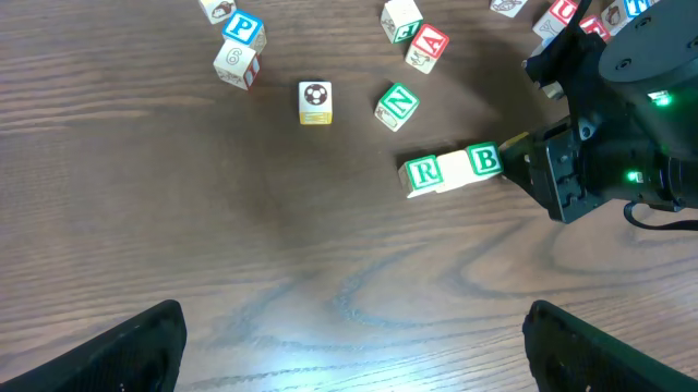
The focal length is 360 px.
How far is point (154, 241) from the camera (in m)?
0.315
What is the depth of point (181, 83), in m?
0.346
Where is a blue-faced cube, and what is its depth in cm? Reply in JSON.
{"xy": [243, 31], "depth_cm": 32.9}
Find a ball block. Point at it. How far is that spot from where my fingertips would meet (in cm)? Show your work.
Where the fingertips would meet: pixel (348, 321), depth ≈ 9.5 cm
Ball block: pixel (236, 63), depth ≈ 32.3 cm
Forward = object depth − fingertip depth = 32.3 − 9.5 = 22.8 cm
Right of the fingertips ≈ -10.5 cm
Down from the fingertips ≈ -15.5 cm
Straight-line distance = √(forward² + right² + down²) = √(22.8² + (-10.5)² + (-15.5)²) = 29.5 cm
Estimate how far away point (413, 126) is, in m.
0.361
